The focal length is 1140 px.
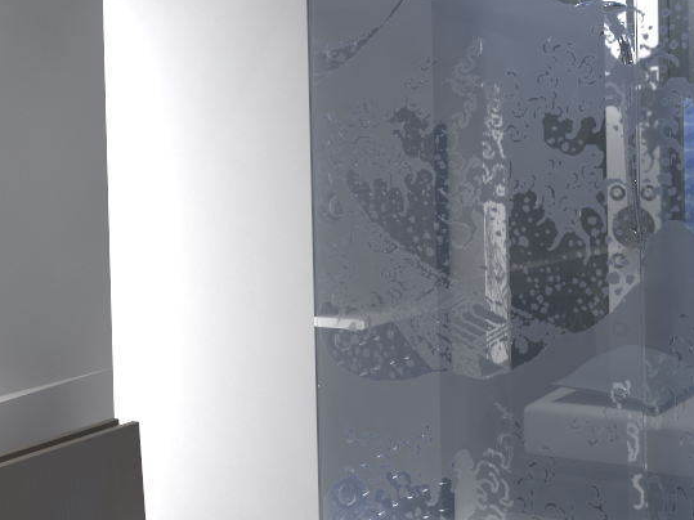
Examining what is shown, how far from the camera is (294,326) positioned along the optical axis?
3697 millimetres

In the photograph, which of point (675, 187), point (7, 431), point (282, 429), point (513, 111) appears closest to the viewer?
point (7, 431)

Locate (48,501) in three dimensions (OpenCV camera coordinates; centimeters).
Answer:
(-61, 49, 233)

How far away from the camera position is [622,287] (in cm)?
314

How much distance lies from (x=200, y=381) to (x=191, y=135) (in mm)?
838

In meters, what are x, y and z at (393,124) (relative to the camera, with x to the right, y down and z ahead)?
(0.14, -0.41, 3.43)

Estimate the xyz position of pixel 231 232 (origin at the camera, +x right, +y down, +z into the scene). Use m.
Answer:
(-0.39, -0.09, 3.79)

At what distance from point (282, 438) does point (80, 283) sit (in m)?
1.24

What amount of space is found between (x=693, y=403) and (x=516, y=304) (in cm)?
54

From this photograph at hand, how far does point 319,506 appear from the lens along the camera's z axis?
3.72 m

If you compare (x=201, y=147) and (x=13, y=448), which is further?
(x=201, y=147)

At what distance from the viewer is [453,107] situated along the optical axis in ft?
10.9

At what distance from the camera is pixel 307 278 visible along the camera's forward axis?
12.0ft

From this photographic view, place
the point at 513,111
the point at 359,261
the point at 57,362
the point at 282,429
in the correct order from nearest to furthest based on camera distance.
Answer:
the point at 57,362, the point at 513,111, the point at 359,261, the point at 282,429

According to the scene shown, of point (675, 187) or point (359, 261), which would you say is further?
point (359, 261)

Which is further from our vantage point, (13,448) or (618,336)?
(618,336)

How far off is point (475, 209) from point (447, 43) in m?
0.49

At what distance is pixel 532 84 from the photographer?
3202 mm

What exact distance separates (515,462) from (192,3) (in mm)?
1808

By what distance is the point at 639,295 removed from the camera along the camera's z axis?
3.12 meters

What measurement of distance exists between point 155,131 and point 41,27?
135cm

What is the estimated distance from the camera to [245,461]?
3841mm

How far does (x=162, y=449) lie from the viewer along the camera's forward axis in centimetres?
402
